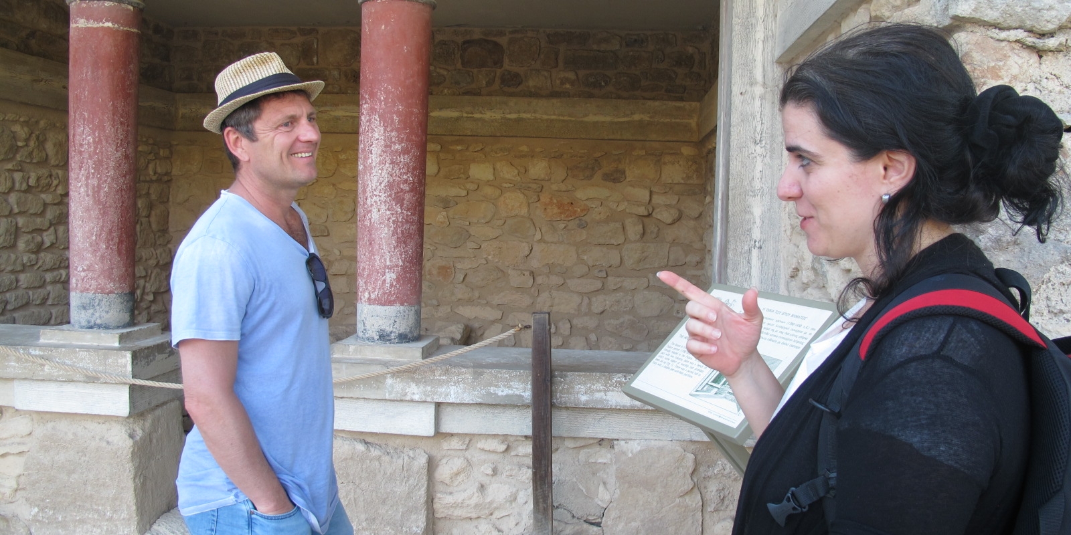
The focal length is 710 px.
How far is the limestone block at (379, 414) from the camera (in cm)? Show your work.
Edge pixels: (334, 414), (436, 419)
Actual span ≈ 40.1 cm
Span in the image = sqrt((436 - 334)^2 + (419 - 414)^2) = 102 px
Depth = focal length * actual span / span in the image = 710 * 40.1 / 102 = 279.1 cm
